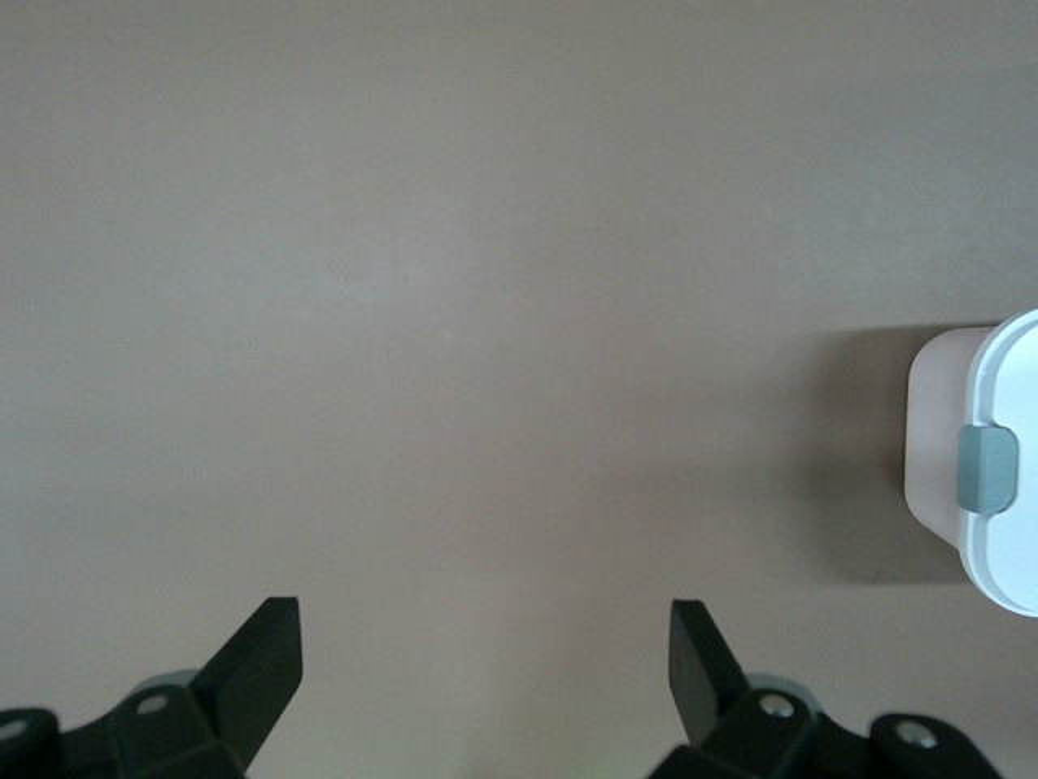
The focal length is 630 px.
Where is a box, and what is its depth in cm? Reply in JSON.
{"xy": [991, 469], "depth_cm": 45.3}
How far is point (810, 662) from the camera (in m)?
0.638
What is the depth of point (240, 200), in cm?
61.5
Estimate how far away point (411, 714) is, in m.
0.666
